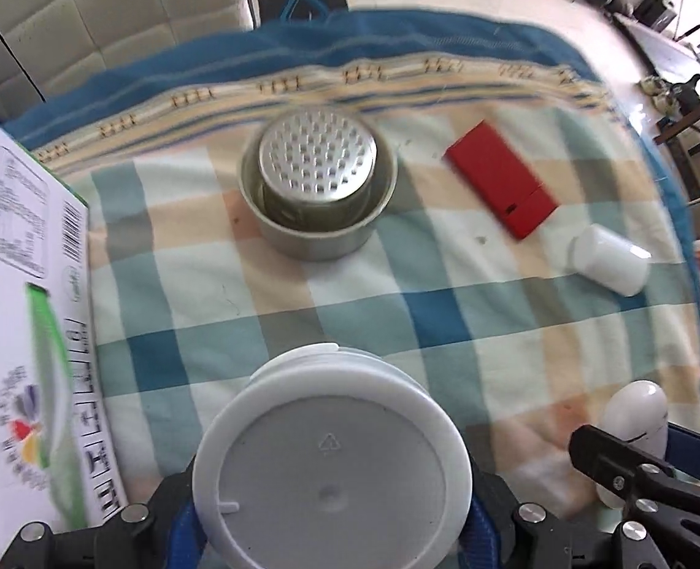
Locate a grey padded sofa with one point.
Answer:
[82, 13]

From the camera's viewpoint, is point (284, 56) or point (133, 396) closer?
point (133, 396)

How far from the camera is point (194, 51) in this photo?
206 millimetres

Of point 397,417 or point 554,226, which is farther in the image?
point 554,226

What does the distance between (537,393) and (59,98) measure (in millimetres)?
382

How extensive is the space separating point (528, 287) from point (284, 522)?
17.4 cm

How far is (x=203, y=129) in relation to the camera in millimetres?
195

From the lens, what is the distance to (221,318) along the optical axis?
0.582 feet

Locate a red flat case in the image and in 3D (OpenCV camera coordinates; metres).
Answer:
(500, 180), at (0.087, -0.063, 0.202)

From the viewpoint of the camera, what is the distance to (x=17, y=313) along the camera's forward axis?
3.99 inches

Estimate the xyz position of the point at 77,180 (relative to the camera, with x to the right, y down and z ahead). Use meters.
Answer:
(-0.166, -0.072, 0.184)

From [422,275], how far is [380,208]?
4.9 cm

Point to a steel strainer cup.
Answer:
(319, 188)

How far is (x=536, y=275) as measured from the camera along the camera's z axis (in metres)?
0.197

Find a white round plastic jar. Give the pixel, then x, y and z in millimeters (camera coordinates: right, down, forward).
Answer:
(331,485), at (-4, 49, 83)

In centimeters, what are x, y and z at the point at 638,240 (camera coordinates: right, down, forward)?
(19.4, -3.8, 19.9)

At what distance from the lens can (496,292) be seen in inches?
7.59

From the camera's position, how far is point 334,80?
205mm

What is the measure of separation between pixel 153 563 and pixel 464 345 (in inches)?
6.55

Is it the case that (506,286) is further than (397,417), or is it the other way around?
(506,286)

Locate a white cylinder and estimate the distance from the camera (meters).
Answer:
(607, 259), 0.186 meters

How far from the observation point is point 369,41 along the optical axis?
0.684 feet
